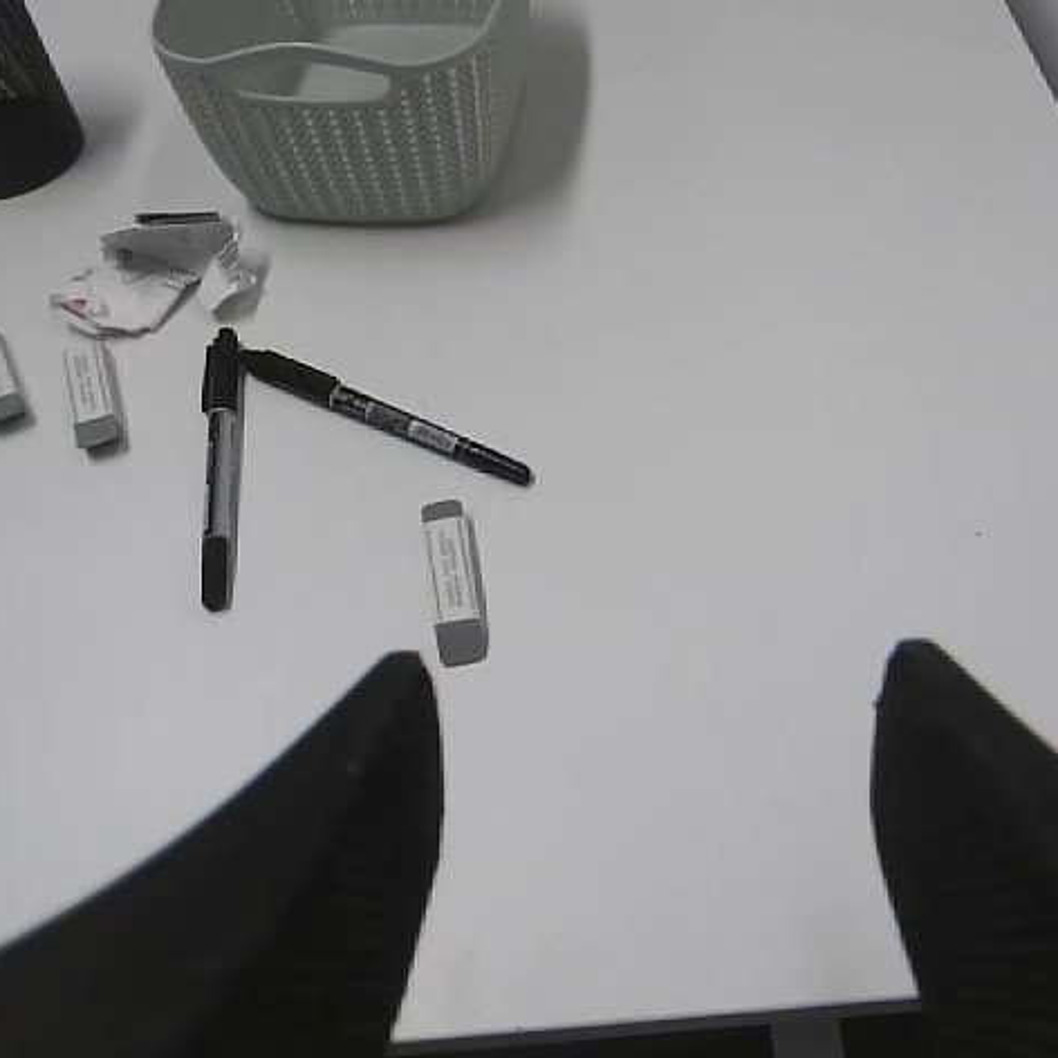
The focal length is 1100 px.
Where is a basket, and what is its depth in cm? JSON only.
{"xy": [344, 110], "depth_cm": 46.4}
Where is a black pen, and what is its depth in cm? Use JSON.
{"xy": [270, 368], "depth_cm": 46.2}
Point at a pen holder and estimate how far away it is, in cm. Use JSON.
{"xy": [14, 122], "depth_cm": 52.7}
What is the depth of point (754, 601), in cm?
39.8
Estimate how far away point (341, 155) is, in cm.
48.5
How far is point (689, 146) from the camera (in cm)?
56.5
